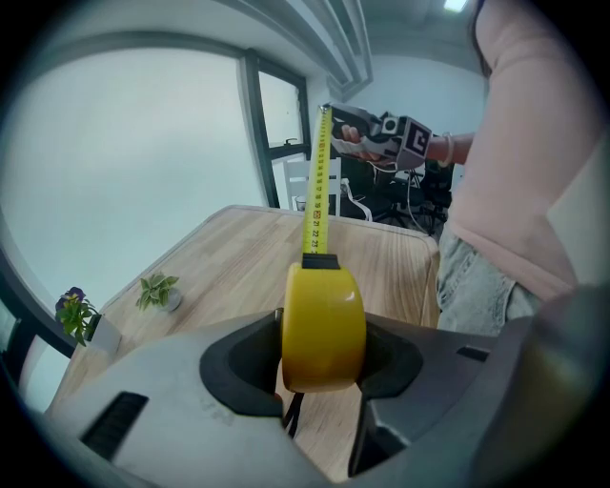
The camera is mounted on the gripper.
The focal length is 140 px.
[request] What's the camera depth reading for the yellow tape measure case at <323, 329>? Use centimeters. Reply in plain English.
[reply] In this image, the depth of the yellow tape measure case at <323, 329> is roughly 6.5 cm.
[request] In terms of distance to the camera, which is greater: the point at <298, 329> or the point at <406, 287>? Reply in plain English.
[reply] Checking the point at <298, 329> against the point at <406, 287>, the farther from the camera turns out to be the point at <406, 287>.
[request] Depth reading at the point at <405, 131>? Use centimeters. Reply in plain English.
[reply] The estimated depth of the point at <405, 131> from the camera is 15.7 cm.
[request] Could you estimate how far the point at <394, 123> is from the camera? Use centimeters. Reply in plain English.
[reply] The point at <394, 123> appears at a camera distance of 16.4 cm.
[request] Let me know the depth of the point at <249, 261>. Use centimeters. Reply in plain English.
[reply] The z-distance from the camera to the point at <249, 261> is 30.6 cm.
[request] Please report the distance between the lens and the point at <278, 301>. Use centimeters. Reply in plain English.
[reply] From where the picture was taken, the point at <278, 301> is about 22.6 cm away.
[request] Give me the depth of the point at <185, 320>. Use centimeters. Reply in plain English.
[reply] The camera is separated from the point at <185, 320> by 19.2 cm.
